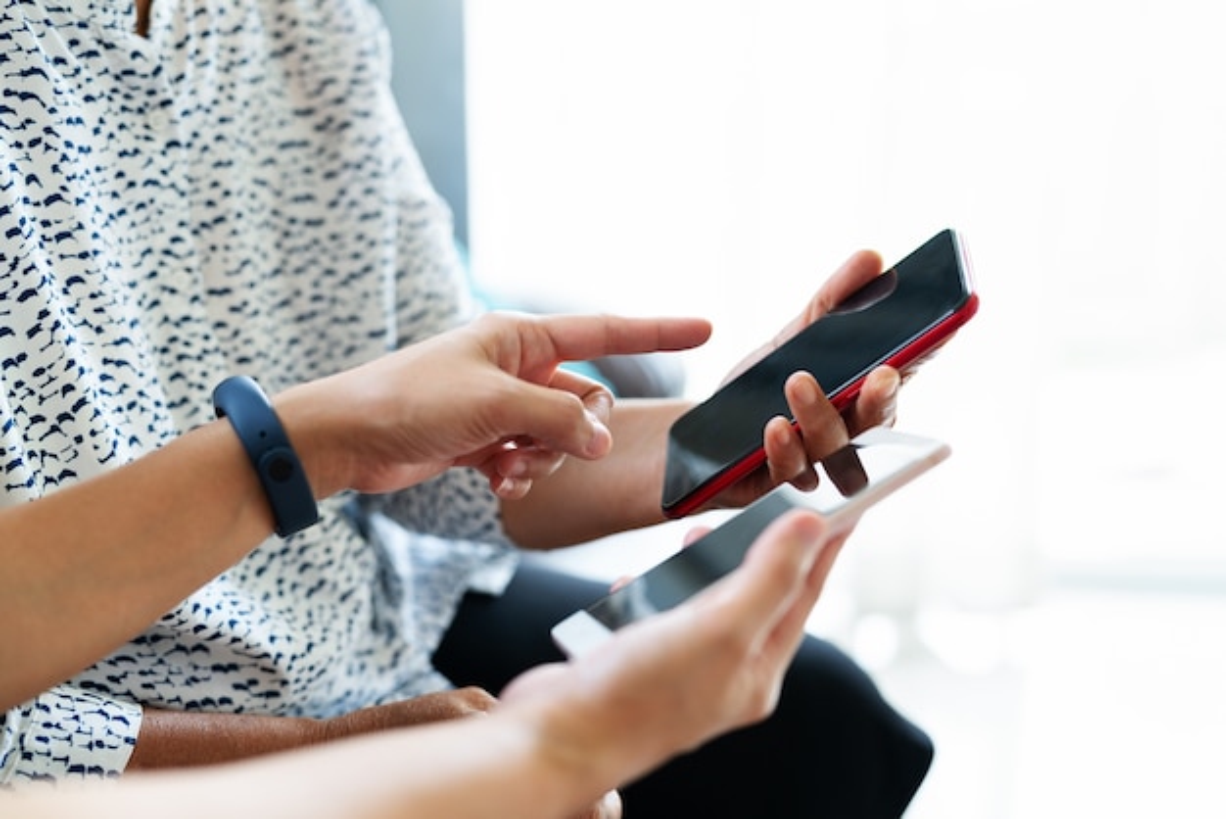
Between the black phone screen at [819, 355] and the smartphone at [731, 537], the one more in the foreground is the smartphone.
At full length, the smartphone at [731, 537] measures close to 141 mm.
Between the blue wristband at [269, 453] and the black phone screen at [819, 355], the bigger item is the black phone screen.
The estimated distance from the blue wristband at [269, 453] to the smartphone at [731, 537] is 159 mm.
